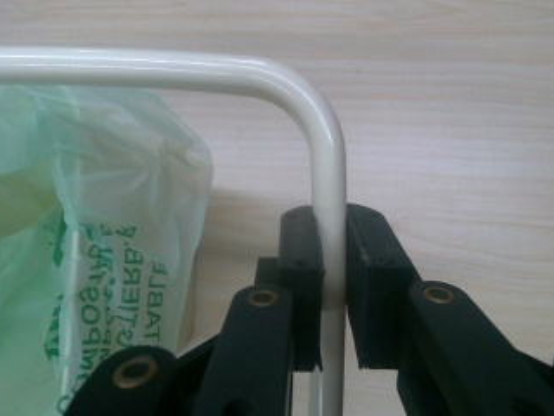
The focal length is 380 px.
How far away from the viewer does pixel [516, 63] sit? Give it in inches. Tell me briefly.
10.6 inches.
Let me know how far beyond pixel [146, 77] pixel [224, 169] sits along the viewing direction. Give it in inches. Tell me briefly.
8.1 inches, approximately.
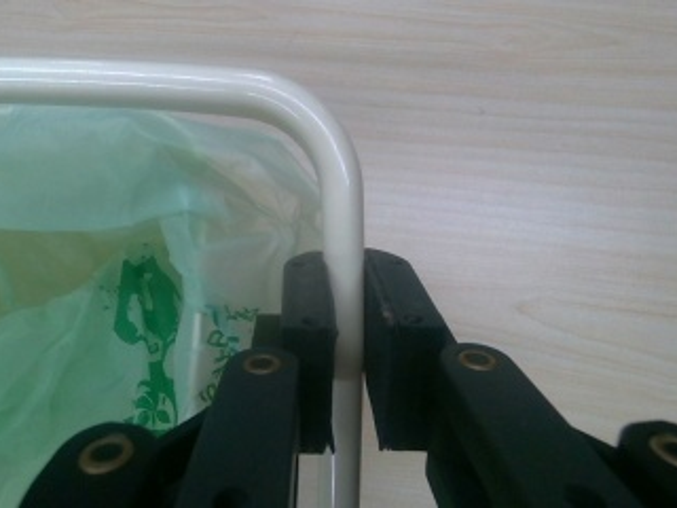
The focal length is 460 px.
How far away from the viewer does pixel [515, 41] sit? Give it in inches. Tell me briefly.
11.7 inches.
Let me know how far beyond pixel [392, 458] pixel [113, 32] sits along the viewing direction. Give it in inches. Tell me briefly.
1.9 inches, approximately.
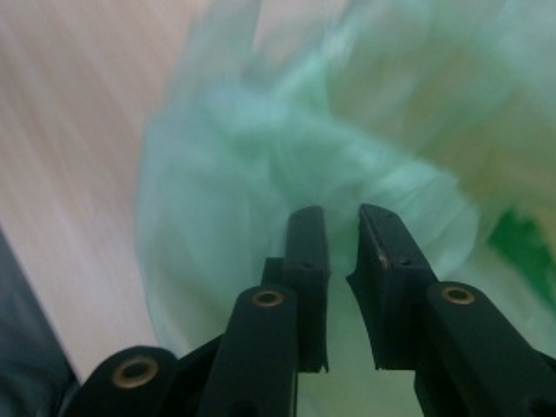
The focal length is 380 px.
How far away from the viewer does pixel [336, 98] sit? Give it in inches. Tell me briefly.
9.0 inches.
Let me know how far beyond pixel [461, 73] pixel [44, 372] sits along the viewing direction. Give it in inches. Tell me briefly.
3.0 inches, approximately.
